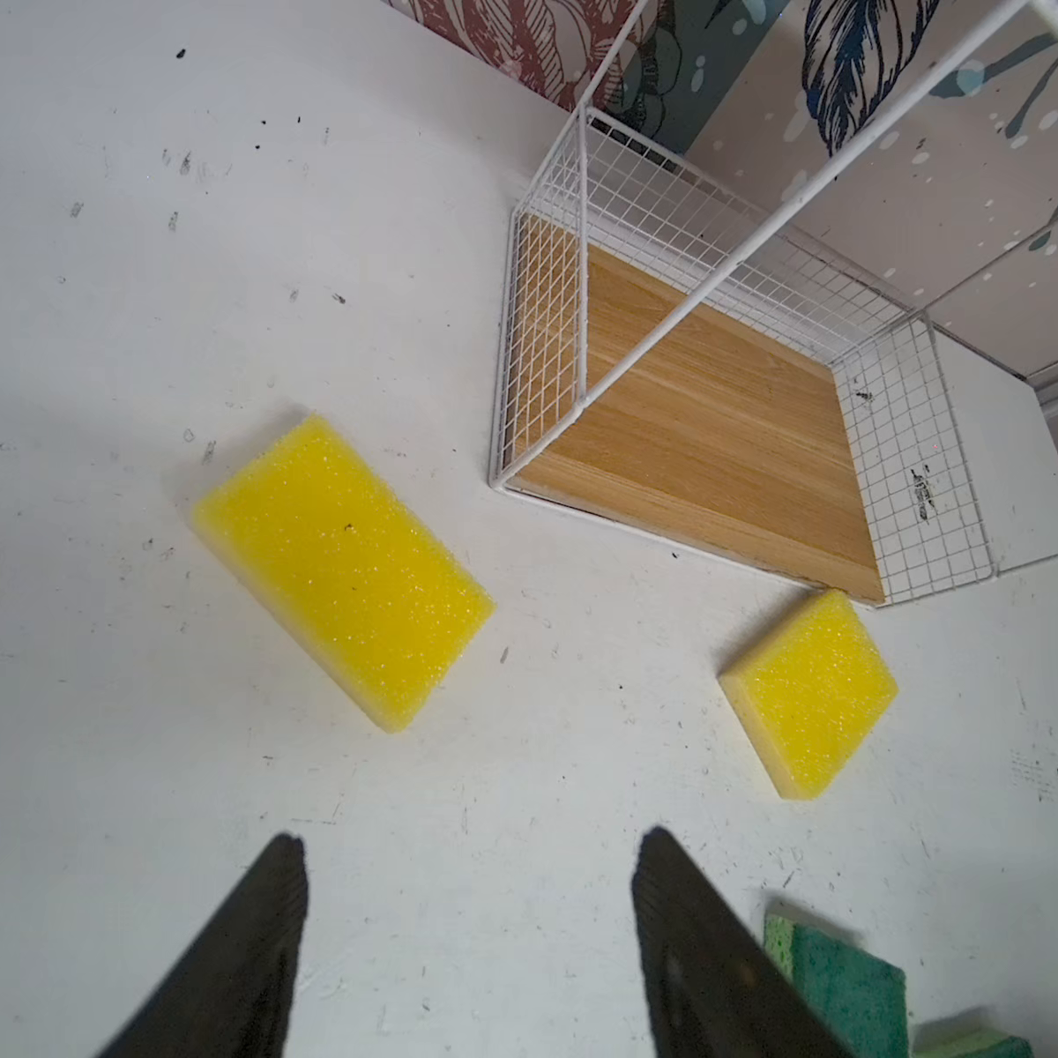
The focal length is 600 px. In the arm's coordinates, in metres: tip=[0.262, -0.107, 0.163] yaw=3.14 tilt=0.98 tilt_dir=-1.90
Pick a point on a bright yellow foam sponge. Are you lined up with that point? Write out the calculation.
Bright yellow foam sponge: pixel (304, 523)
Going straight down, the gripper lands at: (283, 835)
Offset right in the picture ≈ -0.008 m (as if seen from straight overhead; perspective puts the point's pixel right of the landing spot)
Offset up in the picture ≈ 0.107 m
Picture right, in the arm's axes = (cos(yaw), sin(yaw)) = (cos(3.14), sin(3.14)) = (-1.000, 0.002)
Picture up, in the arm's axes = (-sin(yaw), cos(yaw)) = (-0.002, -1.000)
Move = offset right * picture right + offset up * picture up = -0.008 * (-1.000, 0.002) + 0.107 * (-0.002, -1.000) = (0.008, -0.107) m
New position = tip + move = (0.262, -0.107) + (0.008, -0.107) = (0.270, -0.214) m
Distance to move = sqrt(0.008^2 + (-0.107)^2) = 0.107 m
Lined up (within 0.02 m)? 0.107 >= 0.02, so no
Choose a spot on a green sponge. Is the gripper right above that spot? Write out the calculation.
Green sponge: pixel (851, 986)
Going straight down, the gripper lands at: (283, 835)
Offset right in the picture ≈ 0.262 m
Offset up in the picture ≈ -0.065 m
Picture right, in the arm's axes = (cos(yaw), sin(yaw)) = (cos(3.14), sin(3.14)) = (-1.000, 0.002)
Picture up, in the arm's axes = (-sin(yaw), cos(yaw)) = (-0.002, -1.000)
Move = offset right * picture right + offset up * picture up = 0.262 * (-1.000, 0.002) + (-0.065) * (-0.002, -1.000) = (-0.262, 0.066) m
New position = tip + move = (0.262, -0.107) + (-0.262, 0.066) = (0.000, -0.041) m
Distance to move = sqrt((-0.262)^2 + 0.066^2) = 0.270 m
Lined up (within 0.02 m)? 0.270 >= 0.02, so no
